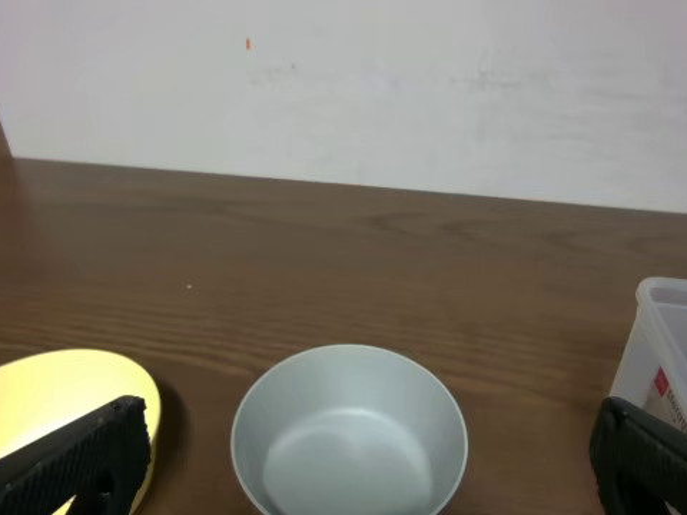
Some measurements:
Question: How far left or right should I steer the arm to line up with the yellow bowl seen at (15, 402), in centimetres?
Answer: Left by 20.0 centimetres

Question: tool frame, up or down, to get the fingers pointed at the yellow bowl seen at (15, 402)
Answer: Down

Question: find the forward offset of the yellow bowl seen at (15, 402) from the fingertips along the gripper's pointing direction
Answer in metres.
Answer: Approx. 0.129 metres

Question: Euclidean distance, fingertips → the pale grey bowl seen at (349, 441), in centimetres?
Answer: Approx. 20.3 centimetres

